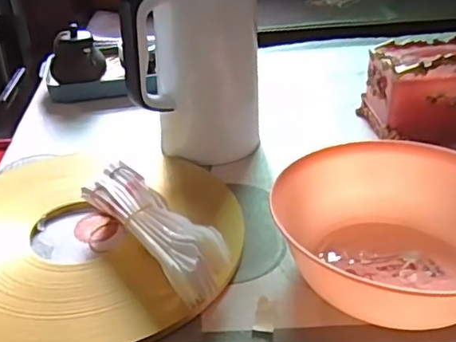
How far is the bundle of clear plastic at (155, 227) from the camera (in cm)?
61.1
